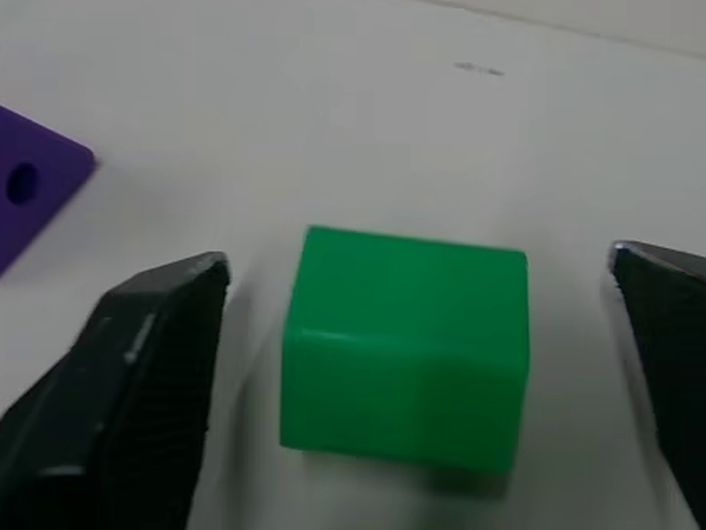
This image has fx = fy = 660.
Based on this photo, what's the distance between the green block at column 404, row 345 and the surface at column 252, row 419?

33 millimeters.

Based on this photo, what's the distance between the surface at column 445, row 429 and the surface at column 674, row 522?

36 millimeters.

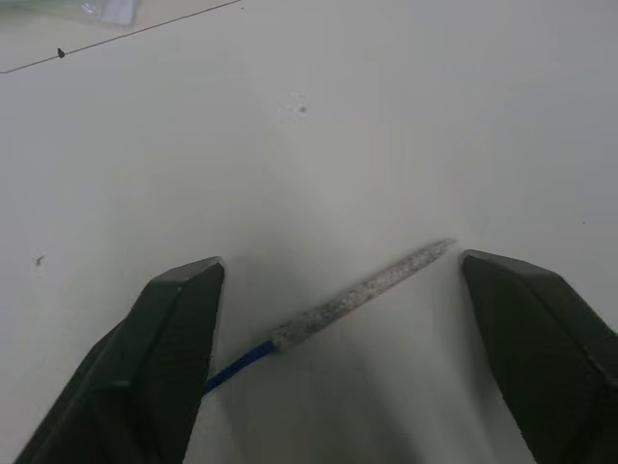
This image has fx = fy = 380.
Based on this photo, what's the distance between the surface at column 100, row 347 and the surface at column 142, row 16?

161 millimeters.

Based on this photo, what's the distance between the surface at column 352, row 171 and the surface at column 206, row 403?

76 millimeters.

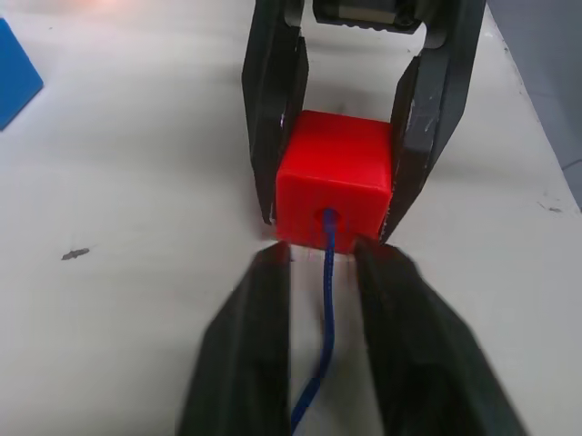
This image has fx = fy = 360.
Based on this photo, what's the distance between the surface at column 86, row 215 and the surface at column 318, row 347?

83 millimeters.

Based on this photo, what's the distance between the surface at column 465, row 75 and the surface at column 137, row 291?

104 millimeters.

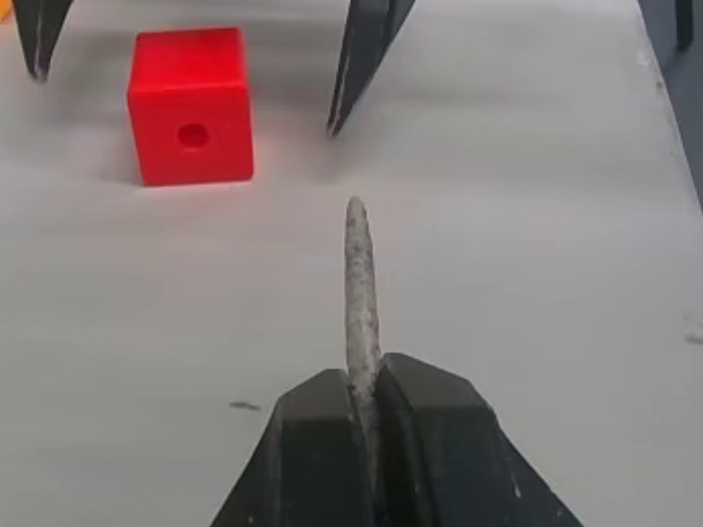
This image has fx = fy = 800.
Based on this photo, what's the distance between the red block at column 191, row 106 and the surface at column 604, row 102?

120 millimeters.

Based on this photo, what's the distance between the surface at column 562, row 521 and the surface at column 9, row 367?

130 millimeters.

